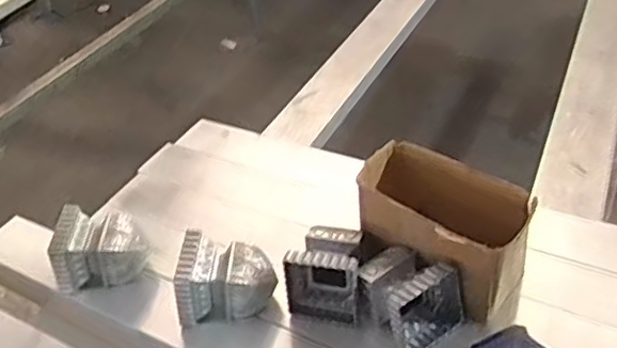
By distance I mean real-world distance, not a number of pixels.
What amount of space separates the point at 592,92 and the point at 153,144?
1892mm

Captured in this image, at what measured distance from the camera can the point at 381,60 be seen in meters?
1.832

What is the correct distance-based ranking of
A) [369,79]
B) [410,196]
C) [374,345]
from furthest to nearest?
[369,79], [410,196], [374,345]

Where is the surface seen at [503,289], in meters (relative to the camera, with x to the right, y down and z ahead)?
(0.276, 0.164, 0.900)

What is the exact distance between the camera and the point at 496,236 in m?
0.928

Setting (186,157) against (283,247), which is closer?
(283,247)

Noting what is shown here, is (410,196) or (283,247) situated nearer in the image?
(410,196)

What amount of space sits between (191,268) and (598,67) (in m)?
1.220

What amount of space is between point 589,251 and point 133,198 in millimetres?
794

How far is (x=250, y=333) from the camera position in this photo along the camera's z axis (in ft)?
3.069

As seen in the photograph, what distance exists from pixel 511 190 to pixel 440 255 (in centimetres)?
13.9

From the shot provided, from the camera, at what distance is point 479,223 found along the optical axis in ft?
3.095

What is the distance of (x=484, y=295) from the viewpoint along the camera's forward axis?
0.868 m

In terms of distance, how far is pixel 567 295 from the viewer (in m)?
0.913

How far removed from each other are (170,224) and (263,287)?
0.305 metres

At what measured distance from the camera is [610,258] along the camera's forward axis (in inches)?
38.10

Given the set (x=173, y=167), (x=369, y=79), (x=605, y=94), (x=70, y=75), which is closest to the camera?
(x=173, y=167)

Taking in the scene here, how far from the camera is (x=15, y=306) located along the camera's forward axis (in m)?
1.319

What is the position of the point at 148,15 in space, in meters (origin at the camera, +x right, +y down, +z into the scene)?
(-0.667, -0.663, 2.652)

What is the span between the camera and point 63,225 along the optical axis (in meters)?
1.009

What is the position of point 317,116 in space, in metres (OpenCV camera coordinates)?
(0.024, -0.150, 1.668)

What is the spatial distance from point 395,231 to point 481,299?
0.491 feet
